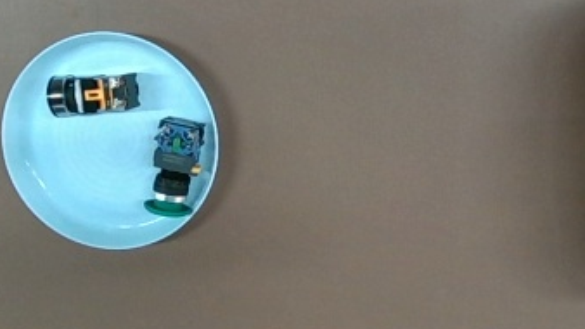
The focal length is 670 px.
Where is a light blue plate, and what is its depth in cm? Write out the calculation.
Location: (80, 168)
Opposite edges: (109, 33), (109, 248)
Size in pixels = 248 - 33 = 215 px
Real size ~ 18.4 cm
Depth = focal length * real size / size in pixels = 670 * 18.4 / 215 = 57.3 cm
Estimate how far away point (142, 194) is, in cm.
58.1
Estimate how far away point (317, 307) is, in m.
0.588
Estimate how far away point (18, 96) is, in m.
0.565
